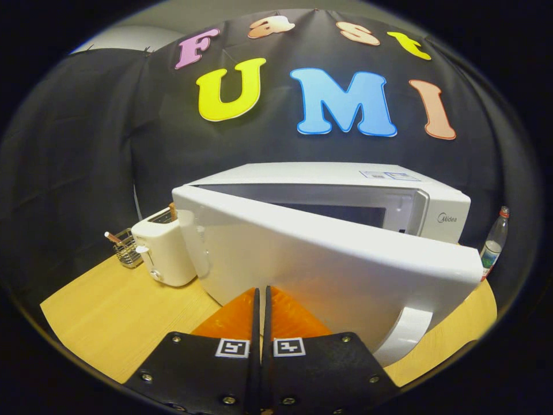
The distance between the camera and the toaster at column 165, row 251 comes out to 312 mm.
The camera depth at the spot at column 279, row 270 is 130 mm.
The distance from the camera to the spot at column 389, row 255 is 79 mm.
In the depth comparison of the spot at column 177, row 241 and the spot at column 193, row 105, the closer one is the spot at column 177, row 241.
